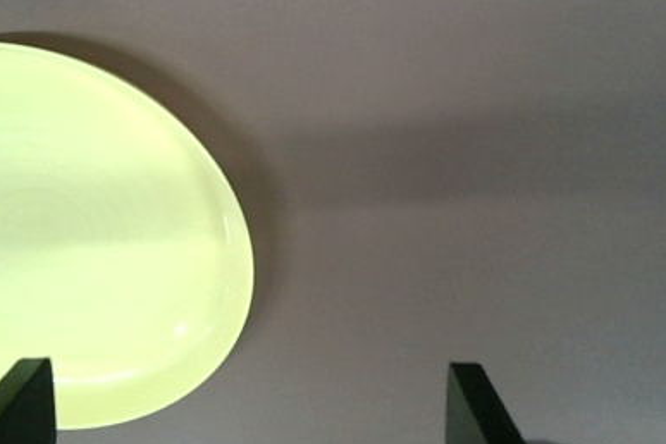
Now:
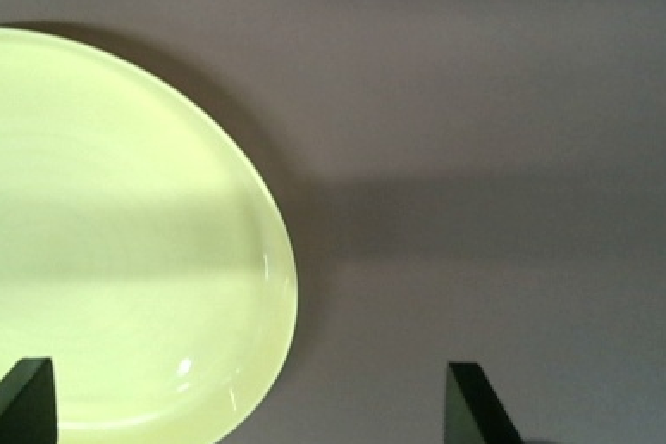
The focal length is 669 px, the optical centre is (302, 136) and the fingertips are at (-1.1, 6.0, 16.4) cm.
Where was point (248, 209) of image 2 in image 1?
[207, 188]
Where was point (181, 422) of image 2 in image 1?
[164, 373]
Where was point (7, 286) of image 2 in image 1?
[5, 260]
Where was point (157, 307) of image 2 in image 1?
[136, 273]
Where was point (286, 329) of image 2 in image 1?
[247, 289]
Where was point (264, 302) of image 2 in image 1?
[228, 266]
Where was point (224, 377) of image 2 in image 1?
[199, 333]
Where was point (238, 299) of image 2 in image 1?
[206, 264]
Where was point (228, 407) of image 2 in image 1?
[203, 358]
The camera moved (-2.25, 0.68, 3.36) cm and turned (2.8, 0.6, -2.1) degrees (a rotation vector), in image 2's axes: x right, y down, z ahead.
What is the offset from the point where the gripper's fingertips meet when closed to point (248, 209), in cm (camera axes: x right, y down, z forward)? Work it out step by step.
Match in image 1: (207, 188)
Lens distortion: small
Corrected for the turn = (207, 188) rotated by (-2.8, -0.6, 2.1) degrees = (197, 217)
Disparity in x = 197 - 248 = -51 px
Pixels from centre = 197 - 302 = -105 px
Depth = (focal length × move right - pixels from centre × move ahead) / disparity = (669 × (-2.25) - (-105) × 3.36) / (-51) = (-1505.25 - (-352.8)) / (-51) = -1152.45 / (-51) = 22.6 cm
Right of the camera = (x - centre x) × depth / focal length = (248 - 302) × 22.6 / 669 = -1.8 cm
Down from the camera = (y - centre y) × depth / focal length = (209 - 136) × 22.6 / 669 = 2.5 cm
Offset = (right, down, depth) - fingertips = (-1.8, 2.5, 22.6) - (-1.1, 6.0, 16.4) = (-0.7, -3.5, 6.2) cm
Would closing now pinch that exact spot? no
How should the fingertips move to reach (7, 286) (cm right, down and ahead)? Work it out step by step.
Match in image 1: (5, 260)
Lens distortion: small
Corrected for the turn = (5, 260) rotated by (-2.8, -0.6, 2.1) degrees = (-11, 284)
Disparity in x = -11 - 7 = -18 px
Pixels from centre = -11 - 302 = -313 px
Depth = (focal length × move right - pixels from centre × move ahead) / disparity = (669 × (-2.25) - (-313) × 3.36) / (-18) = (-1505.25 - (-1051.68)) / (-18) = -453.57 / (-18) = 25.2 cm
Right of the camera = (x - centre x) × depth / focal length = (7 - 302) × 25.2 / 669 = -11.1 cm
Down from the camera = (y - centre y) × depth / focal length = (286 - 136) × 25.2 / 669 = 5.7 cm
Offset = (right, down, depth) - fingertips = (-11.1, 5.7, 25.2) - (-1.1, 6.0, 16.4) = (-10.0, -0.3, 8.8) cm
Would closing now pinch that exact spot? no
